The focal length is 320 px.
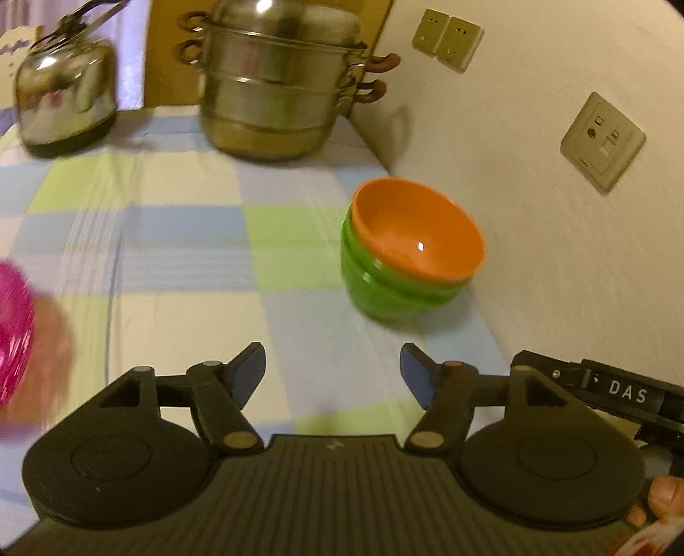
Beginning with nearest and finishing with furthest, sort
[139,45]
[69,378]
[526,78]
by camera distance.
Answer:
1. [69,378]
2. [526,78]
3. [139,45]

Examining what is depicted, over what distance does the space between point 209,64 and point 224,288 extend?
34.4 centimetres

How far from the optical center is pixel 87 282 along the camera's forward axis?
0.915 feet

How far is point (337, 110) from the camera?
485 mm

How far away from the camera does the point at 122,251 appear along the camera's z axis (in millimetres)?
320

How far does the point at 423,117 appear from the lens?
50.4cm

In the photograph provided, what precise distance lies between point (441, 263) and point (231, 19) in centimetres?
43.7

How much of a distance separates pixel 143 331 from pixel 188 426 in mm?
108

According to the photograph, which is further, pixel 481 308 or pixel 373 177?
pixel 373 177

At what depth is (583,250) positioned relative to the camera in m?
0.273

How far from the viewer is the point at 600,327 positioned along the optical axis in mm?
252

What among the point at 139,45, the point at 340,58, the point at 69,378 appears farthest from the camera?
the point at 139,45

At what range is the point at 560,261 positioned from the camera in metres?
0.303

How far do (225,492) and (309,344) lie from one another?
0.279 metres

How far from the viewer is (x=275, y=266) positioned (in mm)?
373

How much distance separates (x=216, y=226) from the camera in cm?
38.6

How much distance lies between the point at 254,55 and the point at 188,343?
0.375 m

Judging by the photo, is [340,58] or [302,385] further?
[340,58]

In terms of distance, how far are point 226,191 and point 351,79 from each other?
26.9cm

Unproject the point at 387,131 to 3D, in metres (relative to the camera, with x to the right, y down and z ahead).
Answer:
(0.111, -0.283, 0.604)

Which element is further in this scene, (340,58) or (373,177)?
(373,177)

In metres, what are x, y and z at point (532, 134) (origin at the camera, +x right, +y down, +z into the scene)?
(0.251, -0.169, 0.317)

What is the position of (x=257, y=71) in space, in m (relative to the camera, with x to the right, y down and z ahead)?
(-0.105, -0.277, 0.375)
